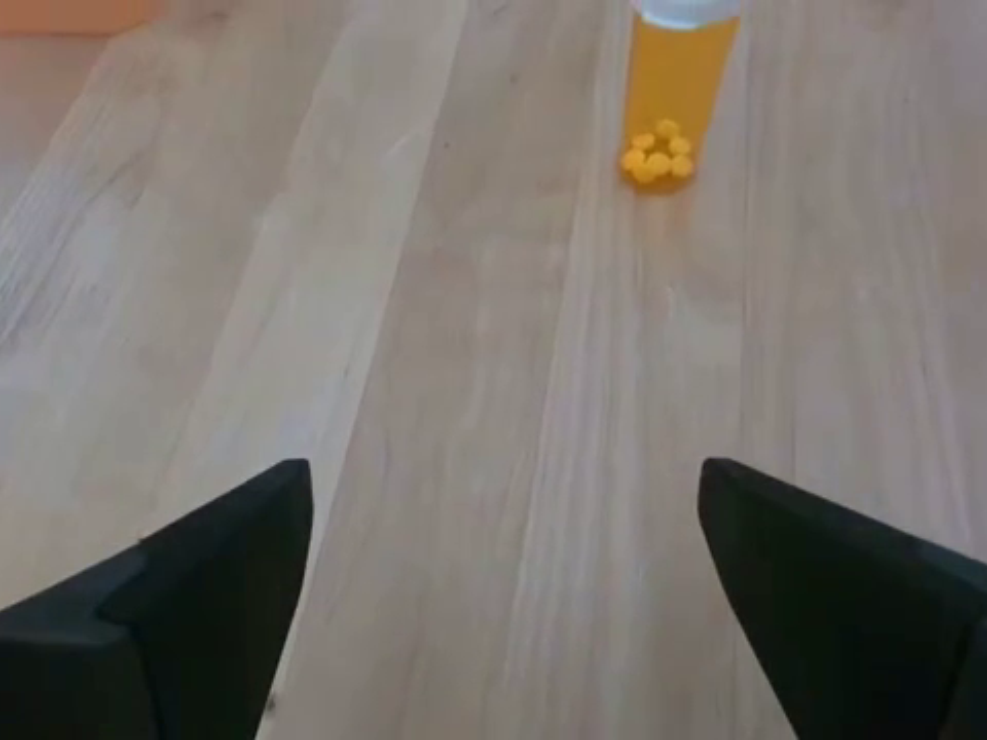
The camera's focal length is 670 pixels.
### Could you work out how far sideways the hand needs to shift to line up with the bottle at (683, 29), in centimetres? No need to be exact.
Right: 4cm.

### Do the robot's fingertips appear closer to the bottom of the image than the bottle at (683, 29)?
Yes.

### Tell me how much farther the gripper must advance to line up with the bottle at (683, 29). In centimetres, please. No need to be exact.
~6cm.

